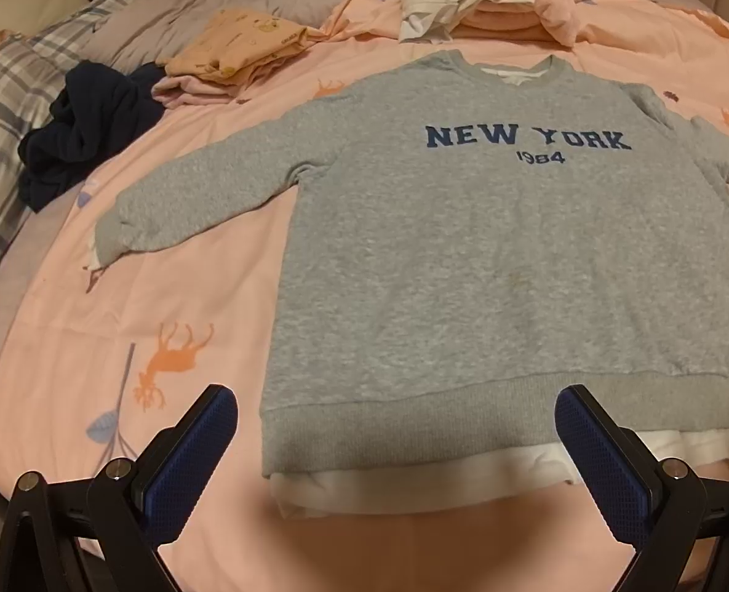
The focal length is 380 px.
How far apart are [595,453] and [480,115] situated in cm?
37.3

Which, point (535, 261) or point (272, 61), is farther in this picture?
point (272, 61)

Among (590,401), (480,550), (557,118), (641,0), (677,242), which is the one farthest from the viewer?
(641,0)

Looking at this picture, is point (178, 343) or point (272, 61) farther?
point (272, 61)

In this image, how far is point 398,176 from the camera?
32.1 centimetres

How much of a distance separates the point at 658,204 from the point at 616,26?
1.442ft

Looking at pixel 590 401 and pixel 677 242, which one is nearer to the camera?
pixel 590 401

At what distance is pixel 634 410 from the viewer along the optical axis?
174 mm

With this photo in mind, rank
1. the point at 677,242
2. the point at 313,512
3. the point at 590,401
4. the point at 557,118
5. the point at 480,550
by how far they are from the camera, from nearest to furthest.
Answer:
the point at 590,401 < the point at 480,550 < the point at 313,512 < the point at 677,242 < the point at 557,118

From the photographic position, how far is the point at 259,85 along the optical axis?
47.8 cm

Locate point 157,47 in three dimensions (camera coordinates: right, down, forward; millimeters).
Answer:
(-454, -511, 584)

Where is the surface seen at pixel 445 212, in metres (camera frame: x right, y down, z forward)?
(0.063, -0.066, 0.289)

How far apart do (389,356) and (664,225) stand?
0.260 meters

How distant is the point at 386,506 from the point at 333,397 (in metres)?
0.070

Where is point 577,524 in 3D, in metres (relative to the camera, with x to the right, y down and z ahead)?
(0.116, 0.131, 0.160)

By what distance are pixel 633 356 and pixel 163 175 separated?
1.572 ft

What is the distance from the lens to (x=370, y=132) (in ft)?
1.196

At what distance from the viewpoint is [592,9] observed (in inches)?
16.76

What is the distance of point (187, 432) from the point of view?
0.277 ft

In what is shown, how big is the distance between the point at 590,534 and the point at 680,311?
0.561ft

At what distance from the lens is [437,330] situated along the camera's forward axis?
0.231 meters

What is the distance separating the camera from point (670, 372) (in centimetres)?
18.2

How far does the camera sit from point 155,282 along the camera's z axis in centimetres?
31.2
